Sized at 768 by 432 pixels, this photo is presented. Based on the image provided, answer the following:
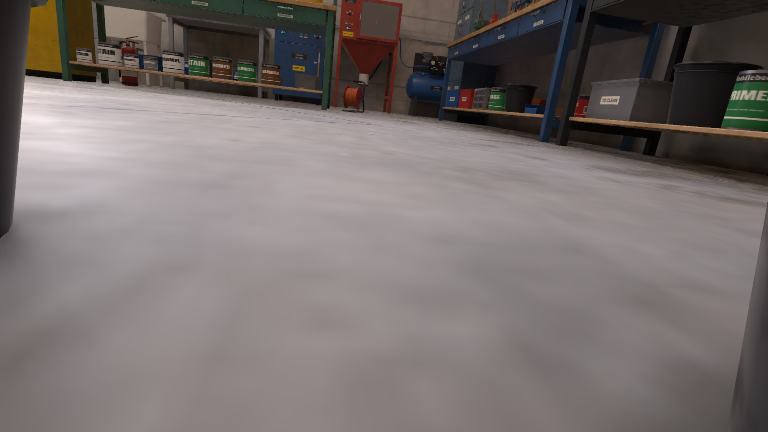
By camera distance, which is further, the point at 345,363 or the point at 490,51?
the point at 490,51

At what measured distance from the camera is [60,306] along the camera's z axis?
0.206 meters

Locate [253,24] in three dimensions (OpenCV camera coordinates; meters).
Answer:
(-1.284, -1.885, 3.955)

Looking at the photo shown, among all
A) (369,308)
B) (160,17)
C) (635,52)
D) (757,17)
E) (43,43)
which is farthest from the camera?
(160,17)

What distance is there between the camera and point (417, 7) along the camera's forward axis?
5927mm

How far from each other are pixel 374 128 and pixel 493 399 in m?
1.852

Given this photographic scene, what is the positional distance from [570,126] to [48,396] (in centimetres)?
258.5

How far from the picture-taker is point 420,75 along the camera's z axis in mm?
5789

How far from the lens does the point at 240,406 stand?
6.10 inches

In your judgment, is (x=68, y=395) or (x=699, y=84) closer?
(x=68, y=395)

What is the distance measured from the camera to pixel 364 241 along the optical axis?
0.354 metres

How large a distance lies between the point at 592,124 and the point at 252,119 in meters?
1.918

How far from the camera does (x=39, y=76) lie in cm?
368.5

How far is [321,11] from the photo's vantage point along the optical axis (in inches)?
140.13

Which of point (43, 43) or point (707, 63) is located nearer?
point (707, 63)

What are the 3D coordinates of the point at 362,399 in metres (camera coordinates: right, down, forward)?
(-0.009, 0.076, 0.166)

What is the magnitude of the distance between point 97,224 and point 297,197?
0.203m

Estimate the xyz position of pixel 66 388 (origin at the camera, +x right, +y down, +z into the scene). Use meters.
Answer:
(-0.121, 0.066, 0.154)

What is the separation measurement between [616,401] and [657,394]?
2.6 centimetres

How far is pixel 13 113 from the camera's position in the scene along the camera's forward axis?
0.266 m

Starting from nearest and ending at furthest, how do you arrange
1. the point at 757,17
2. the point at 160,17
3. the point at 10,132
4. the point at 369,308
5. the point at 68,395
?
the point at 68,395 < the point at 369,308 < the point at 10,132 < the point at 757,17 < the point at 160,17

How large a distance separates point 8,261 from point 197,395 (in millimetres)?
184

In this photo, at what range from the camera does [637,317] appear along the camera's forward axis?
270 mm
